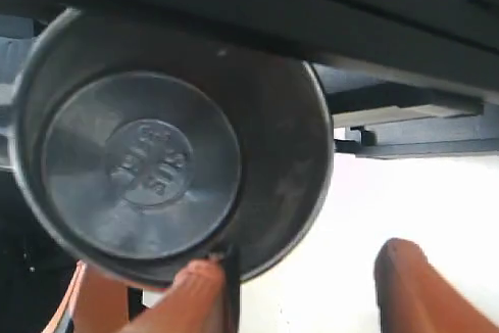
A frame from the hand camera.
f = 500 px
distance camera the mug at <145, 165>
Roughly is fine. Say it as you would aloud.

fourteen centimetres

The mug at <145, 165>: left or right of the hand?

left

